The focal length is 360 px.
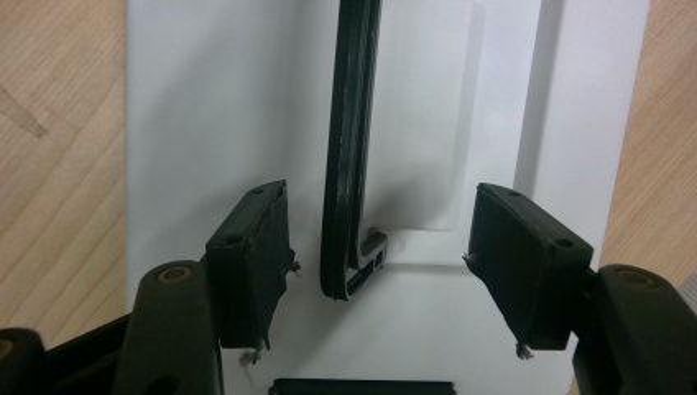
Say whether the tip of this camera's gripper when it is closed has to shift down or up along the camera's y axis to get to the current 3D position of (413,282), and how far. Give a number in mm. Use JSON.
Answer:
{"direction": "down", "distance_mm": 25}

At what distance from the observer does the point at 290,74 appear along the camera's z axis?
127mm

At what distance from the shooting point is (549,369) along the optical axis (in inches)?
5.49

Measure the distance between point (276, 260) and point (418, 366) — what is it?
0.290 ft

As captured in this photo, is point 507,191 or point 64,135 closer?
point 507,191

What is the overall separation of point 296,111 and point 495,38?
0.076m

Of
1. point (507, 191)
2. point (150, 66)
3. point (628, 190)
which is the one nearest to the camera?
point (507, 191)

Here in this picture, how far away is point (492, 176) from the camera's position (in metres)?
0.135

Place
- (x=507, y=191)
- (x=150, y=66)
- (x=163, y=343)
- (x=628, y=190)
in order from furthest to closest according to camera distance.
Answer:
1. (x=628, y=190)
2. (x=150, y=66)
3. (x=507, y=191)
4. (x=163, y=343)

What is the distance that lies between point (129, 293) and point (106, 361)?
7.2 cm

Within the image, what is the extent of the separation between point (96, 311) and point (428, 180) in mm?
148

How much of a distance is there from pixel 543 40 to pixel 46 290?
21.8 cm

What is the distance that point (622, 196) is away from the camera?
16.2 centimetres

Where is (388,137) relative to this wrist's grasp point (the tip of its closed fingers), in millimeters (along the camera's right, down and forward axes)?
(5, -29, 14)

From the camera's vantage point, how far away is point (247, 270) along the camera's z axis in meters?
0.069

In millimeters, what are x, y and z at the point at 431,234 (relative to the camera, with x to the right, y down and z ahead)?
(31, 14, 135)

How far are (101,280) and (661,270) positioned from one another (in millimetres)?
255

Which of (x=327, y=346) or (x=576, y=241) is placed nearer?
(x=576, y=241)

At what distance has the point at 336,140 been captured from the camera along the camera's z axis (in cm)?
8.1

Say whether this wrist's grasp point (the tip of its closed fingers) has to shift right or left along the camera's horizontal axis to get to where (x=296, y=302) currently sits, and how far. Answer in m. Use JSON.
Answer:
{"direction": "left", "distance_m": 0.030}

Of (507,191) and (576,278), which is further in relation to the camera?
(507,191)

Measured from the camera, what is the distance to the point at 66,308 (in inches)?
5.85

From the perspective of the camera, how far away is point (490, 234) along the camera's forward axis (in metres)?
0.092

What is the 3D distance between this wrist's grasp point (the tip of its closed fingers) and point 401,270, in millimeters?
32

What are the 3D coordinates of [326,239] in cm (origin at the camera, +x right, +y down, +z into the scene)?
(-0.5, 1.0, 8.5)

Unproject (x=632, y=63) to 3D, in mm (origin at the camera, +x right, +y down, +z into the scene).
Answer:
(104, -49, 130)

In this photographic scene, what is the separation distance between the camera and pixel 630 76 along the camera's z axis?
13.1 cm
